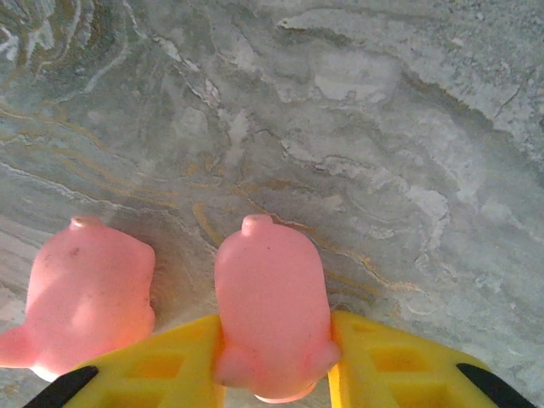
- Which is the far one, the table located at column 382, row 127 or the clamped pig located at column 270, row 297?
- The table is the farther one.
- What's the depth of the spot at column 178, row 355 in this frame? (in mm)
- The camera is 71 mm from the spot at column 178, row 355.
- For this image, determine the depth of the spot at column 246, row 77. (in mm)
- Close to 100 mm.
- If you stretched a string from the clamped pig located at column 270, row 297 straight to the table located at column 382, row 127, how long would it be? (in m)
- About 0.059 m, straight-line.
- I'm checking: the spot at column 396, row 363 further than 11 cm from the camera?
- no
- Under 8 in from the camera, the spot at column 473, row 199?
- yes
